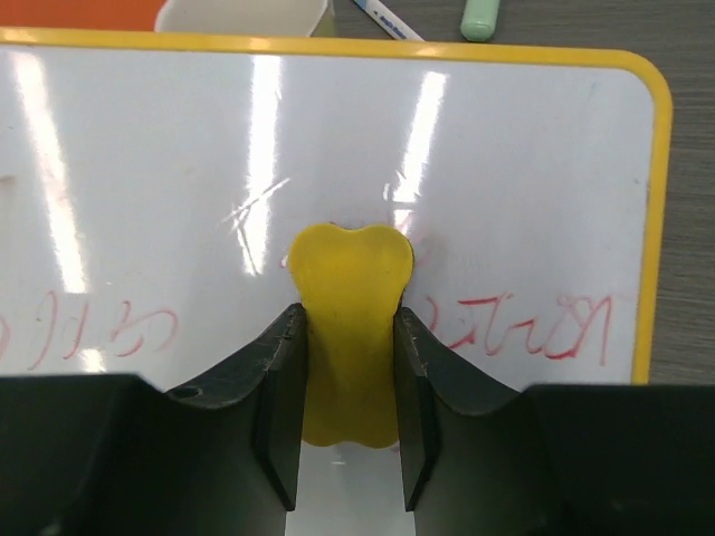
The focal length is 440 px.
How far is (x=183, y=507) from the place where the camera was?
5.4 centimetres

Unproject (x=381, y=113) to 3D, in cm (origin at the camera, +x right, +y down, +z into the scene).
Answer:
(0.7, -4.6, 13.0)

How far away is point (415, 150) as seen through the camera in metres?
0.131

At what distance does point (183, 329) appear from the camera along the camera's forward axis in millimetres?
151

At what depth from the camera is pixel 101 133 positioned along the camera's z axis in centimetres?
14.4

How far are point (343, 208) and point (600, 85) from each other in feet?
0.263

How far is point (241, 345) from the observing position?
0.493 feet

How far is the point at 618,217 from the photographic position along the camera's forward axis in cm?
12.4

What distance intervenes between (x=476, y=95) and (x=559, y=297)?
0.064m

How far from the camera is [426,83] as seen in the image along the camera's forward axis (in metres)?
0.126

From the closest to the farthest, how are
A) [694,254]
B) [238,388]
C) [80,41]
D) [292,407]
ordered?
[238,388], [292,407], [80,41], [694,254]

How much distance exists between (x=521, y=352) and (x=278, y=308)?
0.078 m

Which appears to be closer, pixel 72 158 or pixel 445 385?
pixel 445 385

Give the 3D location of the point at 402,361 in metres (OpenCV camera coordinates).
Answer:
(0.011, 0.025, 0.115)

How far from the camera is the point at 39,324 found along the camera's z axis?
0.531 ft

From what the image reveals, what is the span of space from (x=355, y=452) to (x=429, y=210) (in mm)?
86

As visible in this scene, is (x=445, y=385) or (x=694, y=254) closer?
(x=445, y=385)

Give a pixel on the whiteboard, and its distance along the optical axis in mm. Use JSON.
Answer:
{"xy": [334, 145], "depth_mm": 135}
